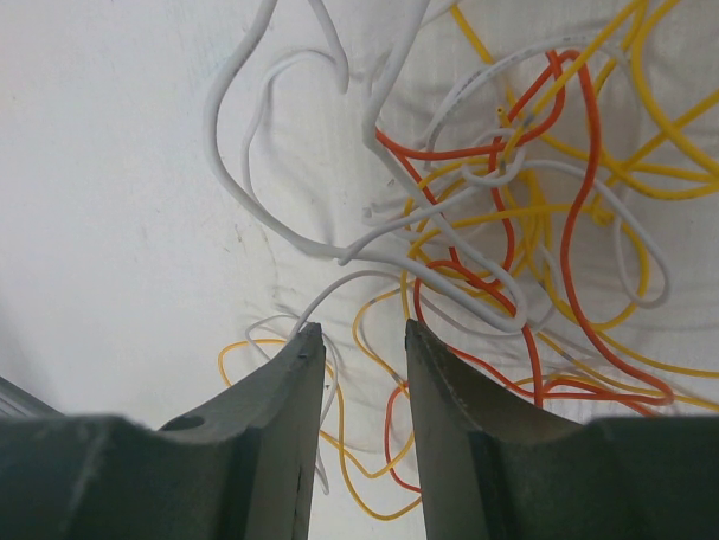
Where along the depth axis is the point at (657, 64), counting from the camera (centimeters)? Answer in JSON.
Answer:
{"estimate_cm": 10.2}
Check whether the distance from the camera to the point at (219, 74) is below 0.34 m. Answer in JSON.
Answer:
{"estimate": true}
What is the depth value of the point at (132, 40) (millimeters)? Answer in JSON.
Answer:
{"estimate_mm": 199}
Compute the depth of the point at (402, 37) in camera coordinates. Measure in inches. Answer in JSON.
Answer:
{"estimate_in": 5.2}
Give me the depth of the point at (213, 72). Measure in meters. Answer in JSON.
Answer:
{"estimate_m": 0.179}
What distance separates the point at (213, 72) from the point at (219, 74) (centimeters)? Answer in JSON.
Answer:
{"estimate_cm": 0.3}
